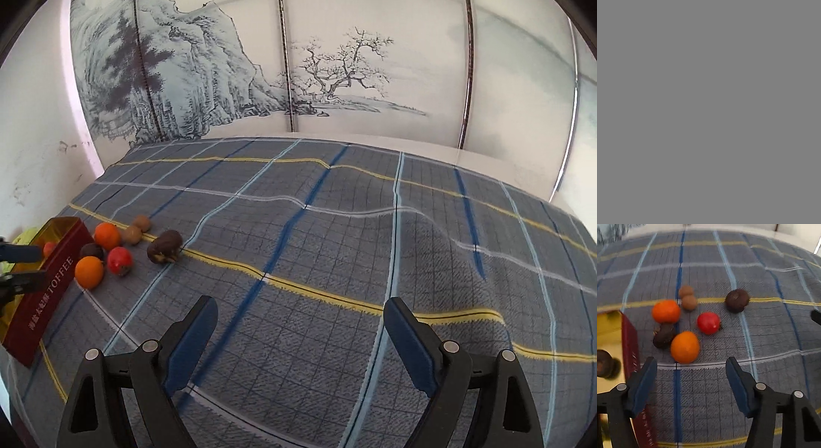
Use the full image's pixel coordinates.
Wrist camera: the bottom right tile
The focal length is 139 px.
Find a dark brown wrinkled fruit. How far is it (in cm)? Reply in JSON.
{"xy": [664, 334], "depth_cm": 16.9}
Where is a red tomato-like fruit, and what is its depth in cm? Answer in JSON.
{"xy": [708, 323], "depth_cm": 18.3}
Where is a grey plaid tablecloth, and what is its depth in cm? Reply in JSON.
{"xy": [771, 328], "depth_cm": 20.0}
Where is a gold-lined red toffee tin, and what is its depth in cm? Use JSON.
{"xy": [628, 334], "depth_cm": 16.3}
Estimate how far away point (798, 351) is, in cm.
17.5
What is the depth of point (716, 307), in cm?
22.5
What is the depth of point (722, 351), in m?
0.19
